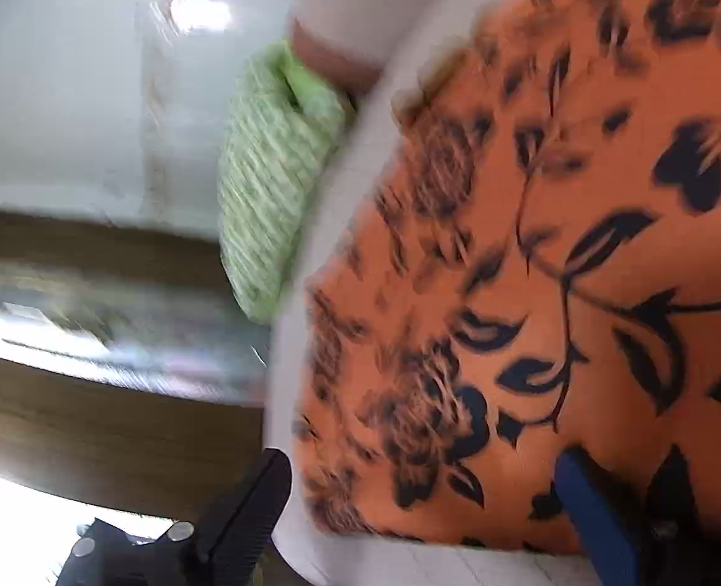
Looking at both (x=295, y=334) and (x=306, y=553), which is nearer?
(x=306, y=553)

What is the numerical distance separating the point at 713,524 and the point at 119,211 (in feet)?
5.508

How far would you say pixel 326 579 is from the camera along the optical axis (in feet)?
1.005

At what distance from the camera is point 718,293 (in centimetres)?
5.8

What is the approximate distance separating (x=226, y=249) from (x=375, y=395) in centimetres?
72.1

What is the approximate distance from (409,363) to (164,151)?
130.4 centimetres

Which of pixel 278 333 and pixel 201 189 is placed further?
pixel 201 189

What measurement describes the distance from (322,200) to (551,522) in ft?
2.234

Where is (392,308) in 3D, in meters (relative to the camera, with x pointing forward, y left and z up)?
(0.230, -0.019, -0.009)

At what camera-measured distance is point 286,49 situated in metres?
0.763

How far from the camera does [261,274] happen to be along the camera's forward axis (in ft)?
2.590

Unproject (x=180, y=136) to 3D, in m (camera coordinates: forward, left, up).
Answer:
(1.089, 0.604, 0.526)

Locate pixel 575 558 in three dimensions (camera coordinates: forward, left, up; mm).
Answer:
(87, -68, -86)

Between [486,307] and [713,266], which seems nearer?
[713,266]

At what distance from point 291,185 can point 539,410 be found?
0.632m

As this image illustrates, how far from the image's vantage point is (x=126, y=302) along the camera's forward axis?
3.889 ft

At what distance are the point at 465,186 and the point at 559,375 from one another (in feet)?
0.369

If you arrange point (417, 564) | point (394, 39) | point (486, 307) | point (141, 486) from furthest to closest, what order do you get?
1. point (141, 486)
2. point (394, 39)
3. point (417, 564)
4. point (486, 307)

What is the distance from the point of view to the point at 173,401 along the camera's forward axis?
3.632 ft

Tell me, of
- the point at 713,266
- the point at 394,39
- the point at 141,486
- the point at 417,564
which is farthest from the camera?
the point at 141,486

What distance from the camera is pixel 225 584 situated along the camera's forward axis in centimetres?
6.2

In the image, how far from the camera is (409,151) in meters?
0.262

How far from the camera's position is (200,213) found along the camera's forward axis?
1412 millimetres
